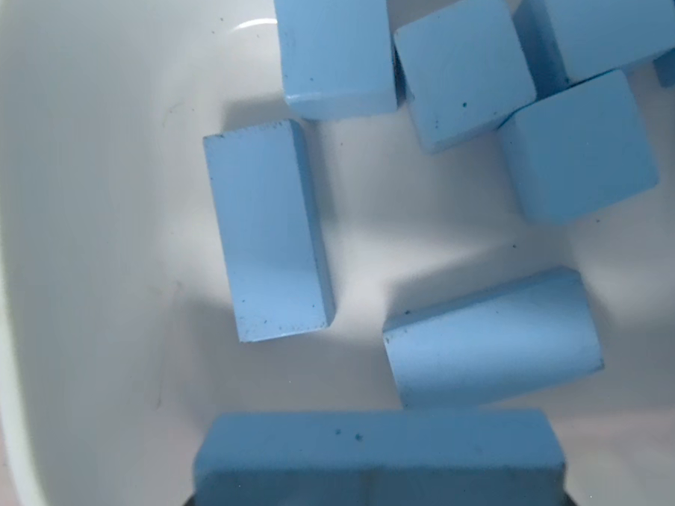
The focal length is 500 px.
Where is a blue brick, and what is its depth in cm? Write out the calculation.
Pixel: (257, 159)
Endpoints: (222, 239), (318, 222)
Apparent size = sqrt((318 - 222)^2 + (239 - 222)^2) = 97 px
Real size ≈ 2.9 cm
Depth = focal length * real size / apparent size = 500 * 2.9 / 97 = 14.9 cm
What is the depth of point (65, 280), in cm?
12.3
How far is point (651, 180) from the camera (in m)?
0.130
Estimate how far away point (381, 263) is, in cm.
16.4
